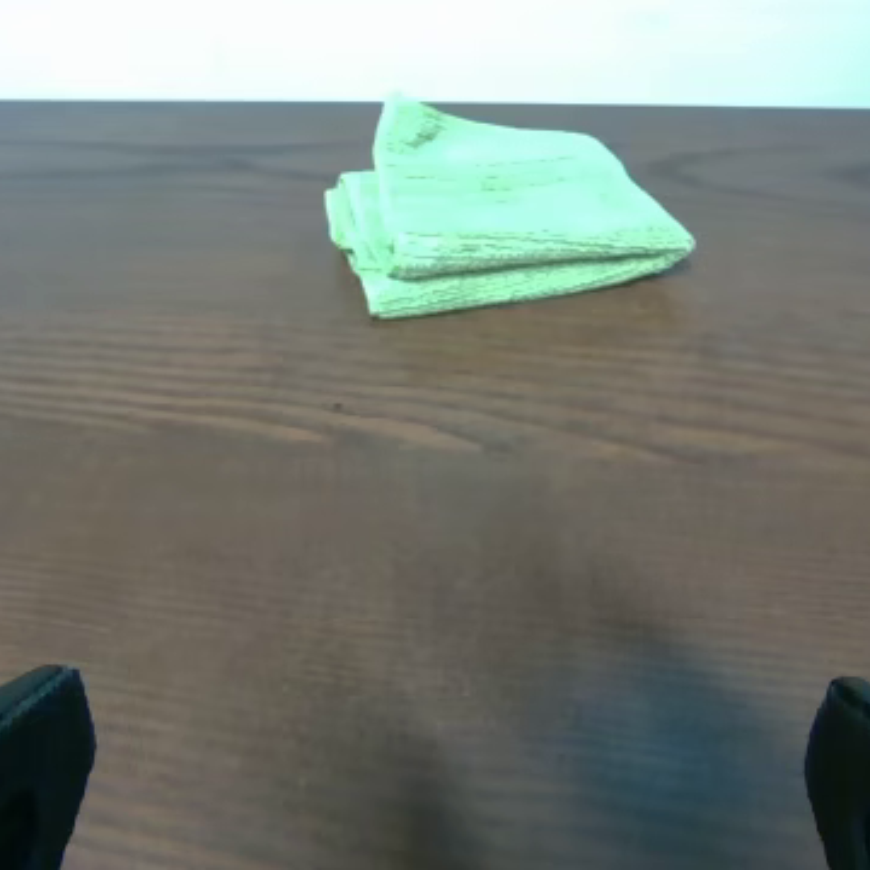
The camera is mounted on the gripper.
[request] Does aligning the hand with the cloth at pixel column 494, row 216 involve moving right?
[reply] yes
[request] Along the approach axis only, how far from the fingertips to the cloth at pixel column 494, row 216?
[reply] About 12.2 in.
